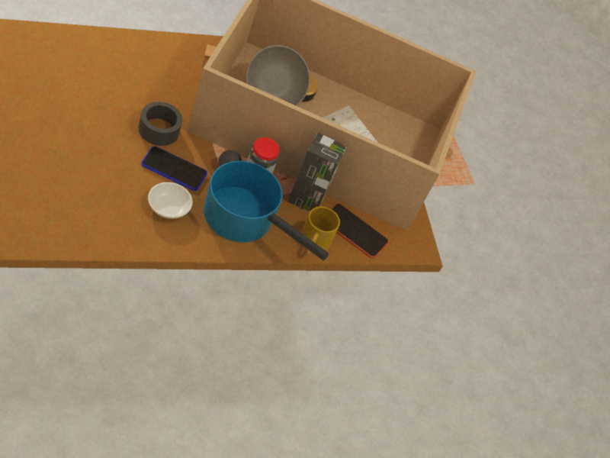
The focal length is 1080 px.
Q1. Tell me the distance between the camera and the phone at (359,233). Measure in metres. Leave out the unit.
A1. 2.61

Q2. is the box at (316,172) closer than 1.8 metres to the camera
Write 1 for yes and 0 for no.
A2. 0

Q3. Range to the mug at (321,227), in metres? Leave out the unit.
A3. 2.59

Q4. Could you estimate how far the bowl at (170,200) is from the camera, in metres? Leave out the unit.
A4. 2.53

